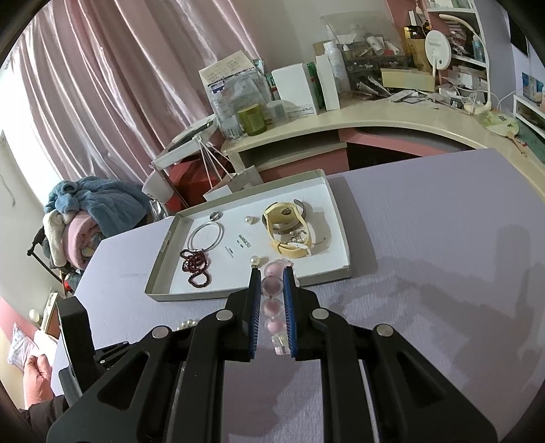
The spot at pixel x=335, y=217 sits 28.5 centimeters from the camera.
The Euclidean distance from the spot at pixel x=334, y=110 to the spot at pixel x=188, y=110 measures 66.0 centimeters.
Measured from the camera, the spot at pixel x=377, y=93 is 59.5 centimeters away.
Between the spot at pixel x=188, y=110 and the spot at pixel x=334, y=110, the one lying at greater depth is the spot at pixel x=188, y=110.
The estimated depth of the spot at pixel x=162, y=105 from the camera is 83.8 centimeters.
